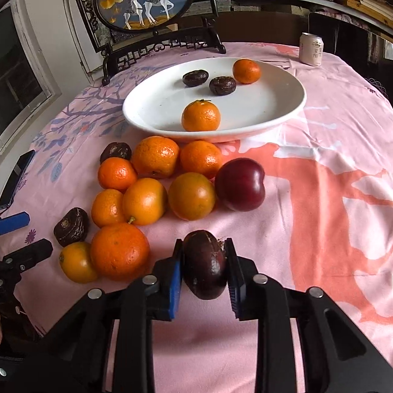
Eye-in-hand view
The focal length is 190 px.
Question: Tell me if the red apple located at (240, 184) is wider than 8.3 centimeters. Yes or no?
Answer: no

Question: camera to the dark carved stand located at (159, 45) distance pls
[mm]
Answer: About 433 millimeters from the camera.

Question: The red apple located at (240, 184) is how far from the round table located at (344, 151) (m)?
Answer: The distance is about 0.144 meters.

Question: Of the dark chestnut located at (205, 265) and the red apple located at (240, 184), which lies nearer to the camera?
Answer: The dark chestnut is nearer the lens.

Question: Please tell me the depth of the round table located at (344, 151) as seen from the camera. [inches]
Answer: Somewhere near 6.4 inches.

